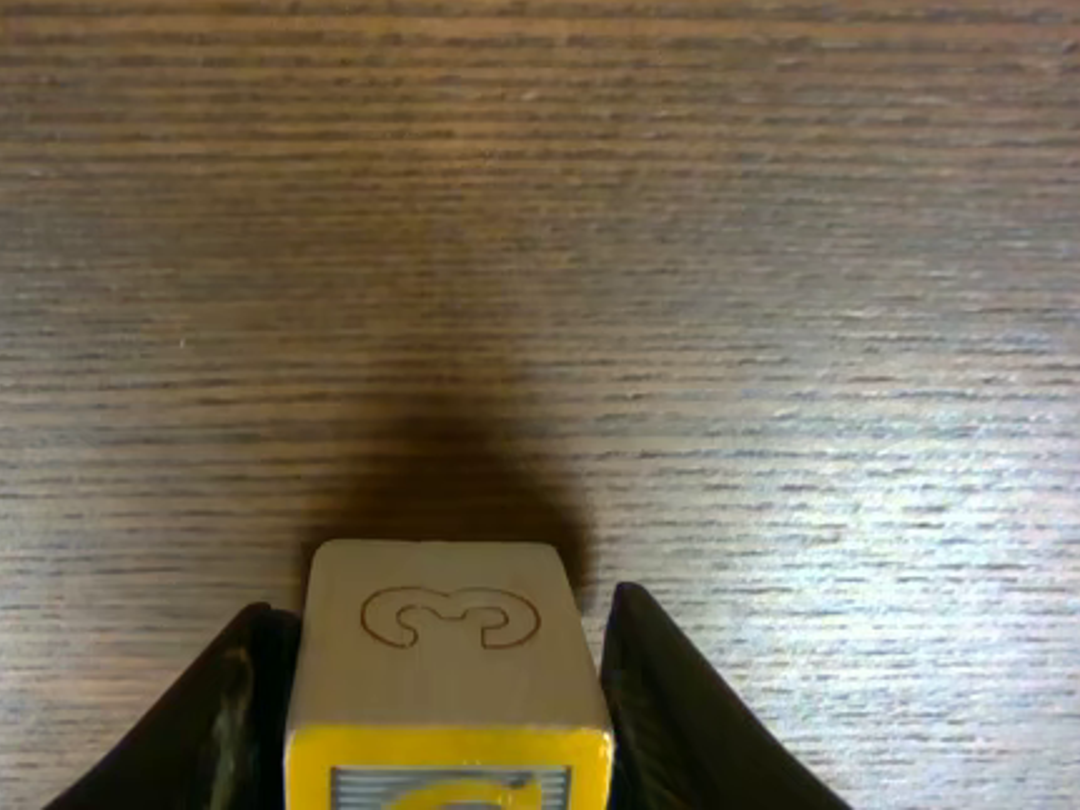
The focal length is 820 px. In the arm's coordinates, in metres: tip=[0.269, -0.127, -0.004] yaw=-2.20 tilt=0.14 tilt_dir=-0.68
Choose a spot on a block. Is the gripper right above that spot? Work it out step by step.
Block: pixel (447, 718)
Spot straight below the gripper: (415, 648)
Error right in the image ≈ 0.003 m
Error up in the image ≈ 0.008 m, ignoring height (the point only appears below the landing spot because of the viewpoint)
Image right, in the arm's axes = (cos(yaw), sin(yaw)) = (cos(-2.20), sin(-2.20)) = (-0.589, -0.808)
Image up, in the arm's axes = (-sin(yaw), cos(yaw)) = (0.808, -0.589)
Move = error right · image right + error up · image up = 0.003 · (-0.589, -0.808) + 0.008 · (0.808, -0.589) = (0.005, -0.007) m
Goal = tip + move = (0.269, -0.127) + (0.005, -0.007) = (0.274, -0.134) m
Distance to move = √(0.005² + (-0.007)²) = 0.009 m
Lined up (within 0.02 m)? 0.009 < 0.02, so yes
